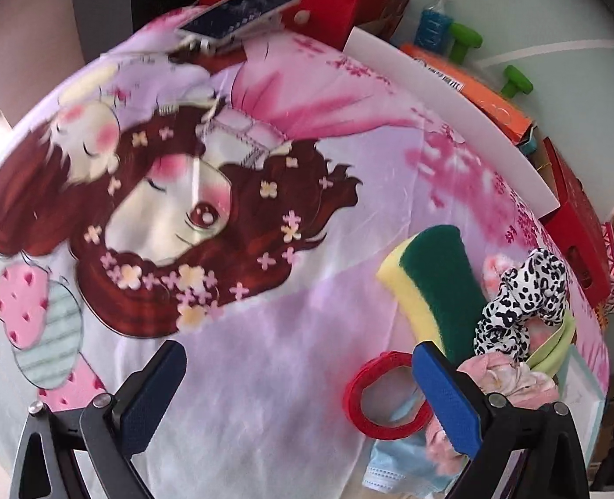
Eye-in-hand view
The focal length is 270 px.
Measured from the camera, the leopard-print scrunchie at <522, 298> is 12.0 centimeters away.
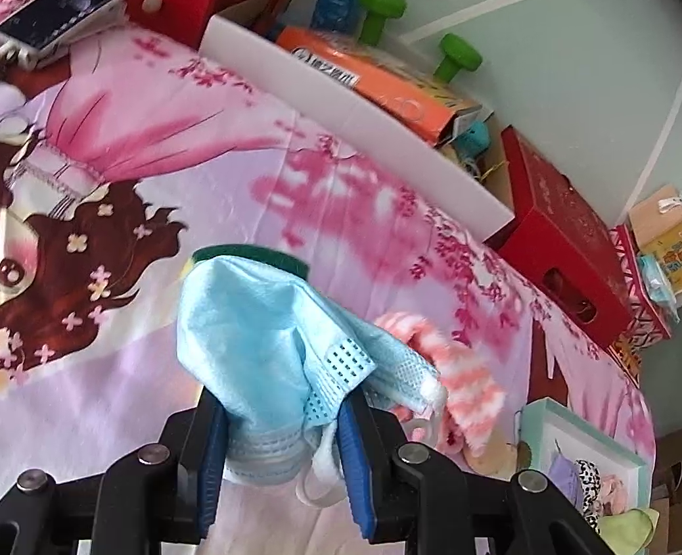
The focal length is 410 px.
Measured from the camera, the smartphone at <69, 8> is 24.6 centimeters away.
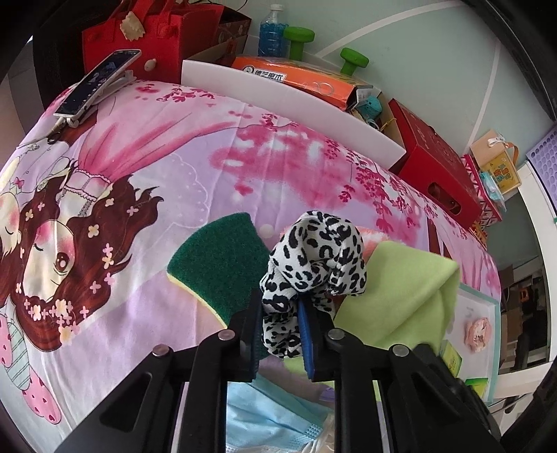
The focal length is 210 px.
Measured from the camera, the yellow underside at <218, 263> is 13.7 centimeters away.
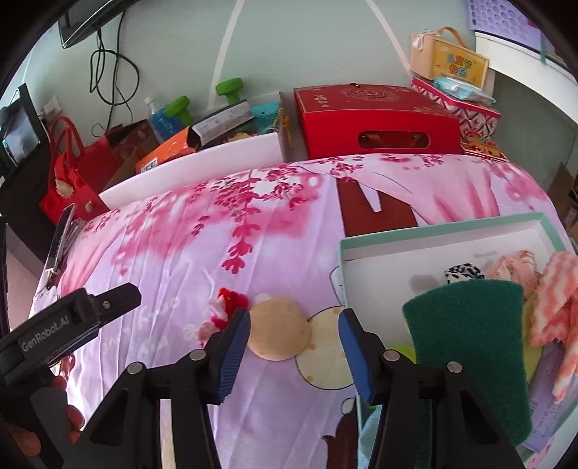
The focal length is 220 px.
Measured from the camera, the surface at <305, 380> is 14.2 centimeters away.
